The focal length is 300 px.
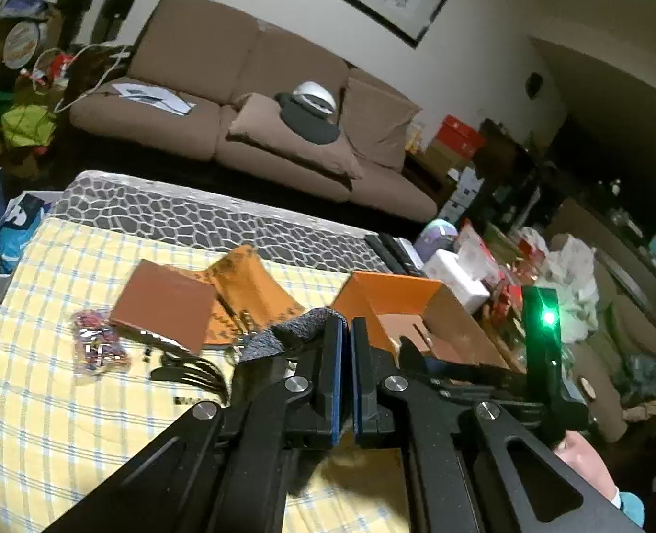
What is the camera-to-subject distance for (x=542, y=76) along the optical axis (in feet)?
6.95

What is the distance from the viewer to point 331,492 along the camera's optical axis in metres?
0.25

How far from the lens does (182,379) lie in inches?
10.82

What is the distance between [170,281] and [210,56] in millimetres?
1374

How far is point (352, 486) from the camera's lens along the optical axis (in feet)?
0.86

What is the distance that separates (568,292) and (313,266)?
4.837ft

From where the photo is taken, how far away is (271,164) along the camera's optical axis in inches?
40.32

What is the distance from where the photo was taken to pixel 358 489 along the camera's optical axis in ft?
0.86

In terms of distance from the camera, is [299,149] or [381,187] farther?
[381,187]

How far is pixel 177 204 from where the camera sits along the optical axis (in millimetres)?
508

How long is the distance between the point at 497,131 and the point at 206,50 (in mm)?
2475

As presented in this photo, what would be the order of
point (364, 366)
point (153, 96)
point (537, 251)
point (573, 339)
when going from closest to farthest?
point (364, 366)
point (537, 251)
point (153, 96)
point (573, 339)

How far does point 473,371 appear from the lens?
254 mm

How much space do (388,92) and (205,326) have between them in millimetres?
1773

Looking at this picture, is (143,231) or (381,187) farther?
(381,187)

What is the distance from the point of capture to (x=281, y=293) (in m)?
0.41

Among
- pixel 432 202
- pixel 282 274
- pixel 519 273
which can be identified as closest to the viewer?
pixel 282 274

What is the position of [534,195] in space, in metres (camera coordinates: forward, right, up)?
(2.574, 2.236, 0.753)

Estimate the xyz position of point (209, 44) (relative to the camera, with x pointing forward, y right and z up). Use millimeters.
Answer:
(1082, -617, 1094)

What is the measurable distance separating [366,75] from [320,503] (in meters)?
1.95

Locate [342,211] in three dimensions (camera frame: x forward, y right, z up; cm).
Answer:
(132.1, 6.5, 24.9)

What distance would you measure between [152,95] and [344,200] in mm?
954
